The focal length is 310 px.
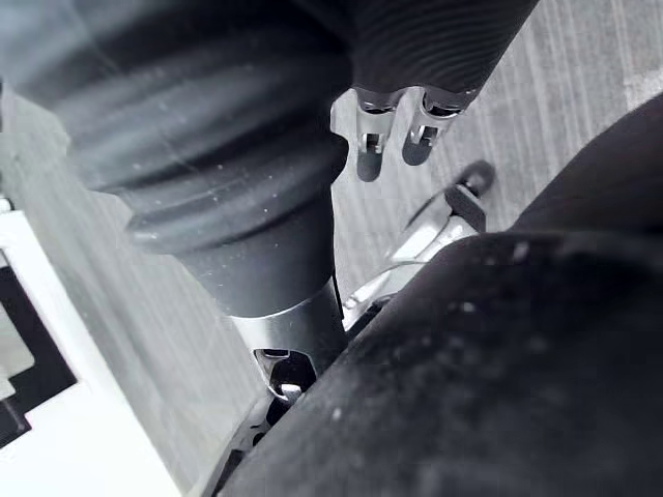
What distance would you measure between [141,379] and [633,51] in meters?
1.589

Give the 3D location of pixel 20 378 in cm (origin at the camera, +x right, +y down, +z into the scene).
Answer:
(-103.7, 40.5, 105.1)

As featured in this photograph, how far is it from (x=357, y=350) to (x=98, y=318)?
1431mm

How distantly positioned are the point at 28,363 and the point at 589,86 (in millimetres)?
1686

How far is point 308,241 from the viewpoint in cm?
7.0

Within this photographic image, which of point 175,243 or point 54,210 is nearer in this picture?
point 175,243

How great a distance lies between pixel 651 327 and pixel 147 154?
0.243ft

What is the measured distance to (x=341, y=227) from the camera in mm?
733

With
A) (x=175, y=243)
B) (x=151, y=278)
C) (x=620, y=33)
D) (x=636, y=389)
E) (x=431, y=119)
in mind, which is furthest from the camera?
(x=151, y=278)

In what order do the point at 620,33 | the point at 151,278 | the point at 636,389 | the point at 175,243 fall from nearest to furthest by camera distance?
the point at 636,389, the point at 175,243, the point at 620,33, the point at 151,278

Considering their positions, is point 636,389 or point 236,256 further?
point 236,256

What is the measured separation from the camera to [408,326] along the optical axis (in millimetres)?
64

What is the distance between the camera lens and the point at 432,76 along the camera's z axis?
0.307 feet

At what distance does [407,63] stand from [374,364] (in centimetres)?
8.0

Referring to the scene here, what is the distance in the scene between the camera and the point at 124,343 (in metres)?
1.168

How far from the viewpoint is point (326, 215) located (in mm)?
72

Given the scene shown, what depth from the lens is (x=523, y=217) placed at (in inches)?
2.88

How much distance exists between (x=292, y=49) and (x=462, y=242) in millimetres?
53

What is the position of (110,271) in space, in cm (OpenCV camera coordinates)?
(-70.9, 3.9, 104.1)

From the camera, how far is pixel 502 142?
542mm

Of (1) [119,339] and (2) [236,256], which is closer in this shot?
(2) [236,256]

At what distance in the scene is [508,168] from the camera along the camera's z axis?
0.550 m

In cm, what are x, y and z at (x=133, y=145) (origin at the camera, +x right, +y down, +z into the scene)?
(-3.0, -1.8, 4.9)
